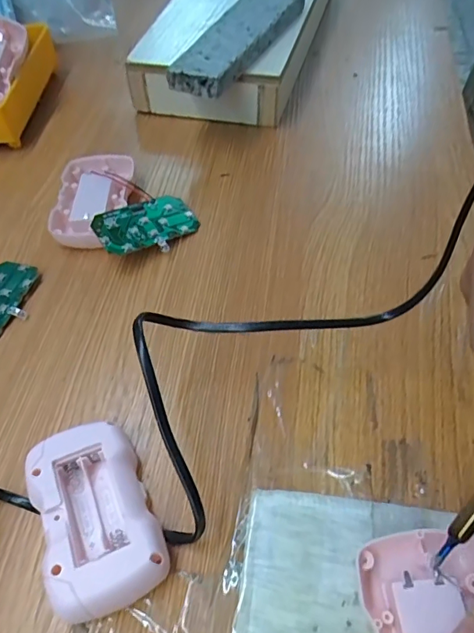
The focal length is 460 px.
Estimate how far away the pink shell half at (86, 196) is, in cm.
34.3
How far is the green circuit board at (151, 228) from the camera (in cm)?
32.3
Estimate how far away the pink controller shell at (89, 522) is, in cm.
21.8
